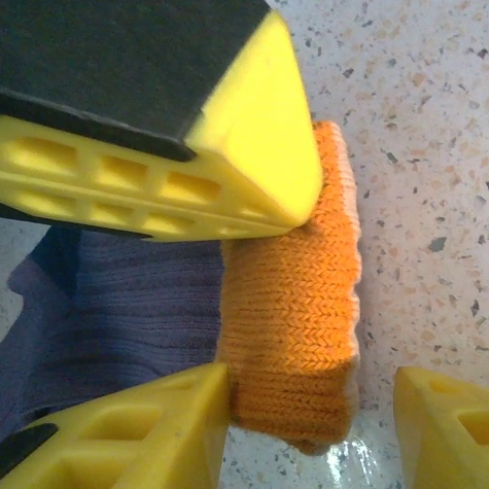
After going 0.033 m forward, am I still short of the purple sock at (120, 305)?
Yes
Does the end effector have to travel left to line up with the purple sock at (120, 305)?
Yes
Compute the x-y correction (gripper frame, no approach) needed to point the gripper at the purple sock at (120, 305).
Left 0.074 m, down 0.020 m
